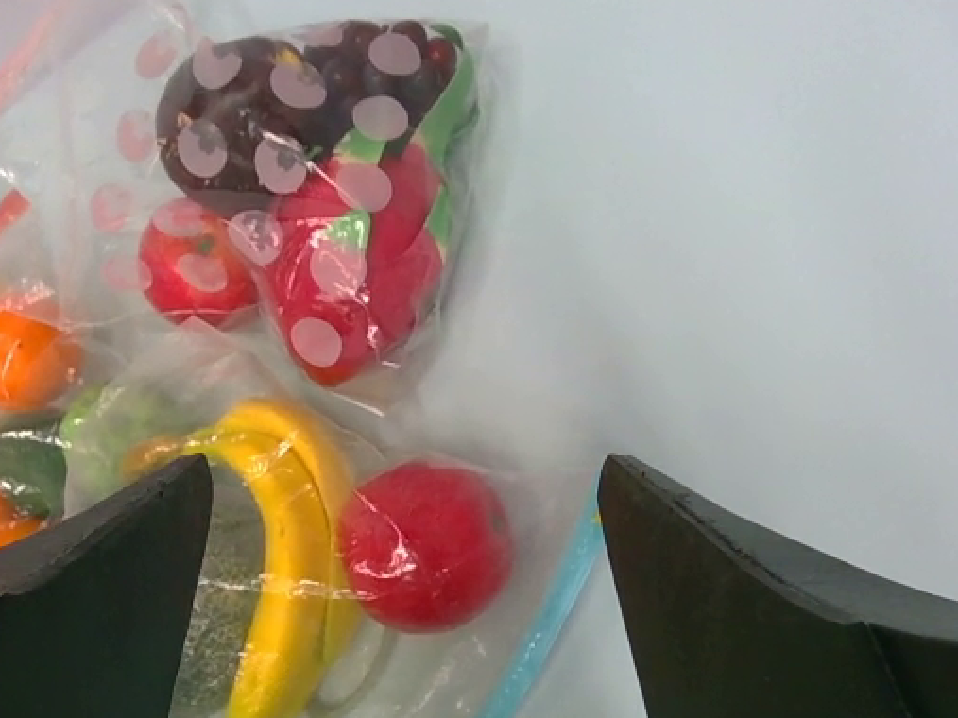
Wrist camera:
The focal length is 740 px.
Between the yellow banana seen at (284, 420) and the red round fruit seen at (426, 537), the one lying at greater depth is the yellow banana.
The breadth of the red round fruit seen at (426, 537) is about 7.1 cm.
